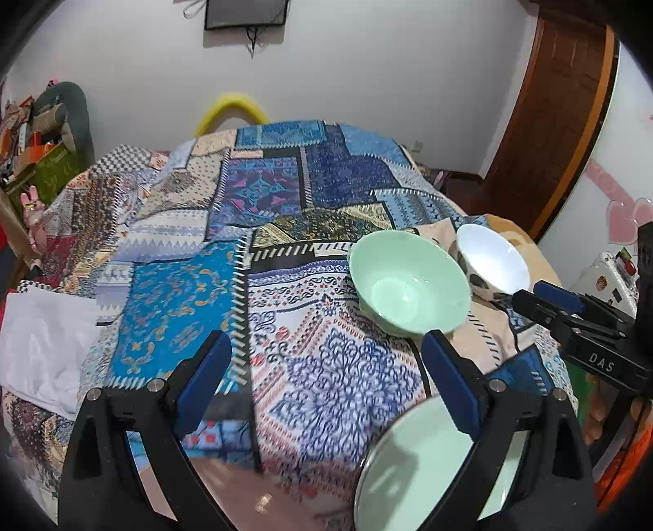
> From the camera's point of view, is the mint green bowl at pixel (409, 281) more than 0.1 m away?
yes
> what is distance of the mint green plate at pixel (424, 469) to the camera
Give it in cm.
15.4 cm
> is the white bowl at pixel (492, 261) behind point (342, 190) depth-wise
no
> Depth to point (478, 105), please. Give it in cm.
139.5 cm
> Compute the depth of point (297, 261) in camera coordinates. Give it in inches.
12.0 in
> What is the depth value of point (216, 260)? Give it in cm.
30.2 cm
